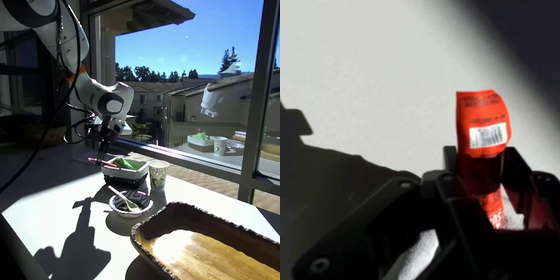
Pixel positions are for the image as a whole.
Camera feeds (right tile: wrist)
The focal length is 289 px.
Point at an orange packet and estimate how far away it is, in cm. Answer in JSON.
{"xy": [482, 110], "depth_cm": 14.5}
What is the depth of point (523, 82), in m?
0.268
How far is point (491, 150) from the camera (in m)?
0.146
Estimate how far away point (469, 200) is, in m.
0.103
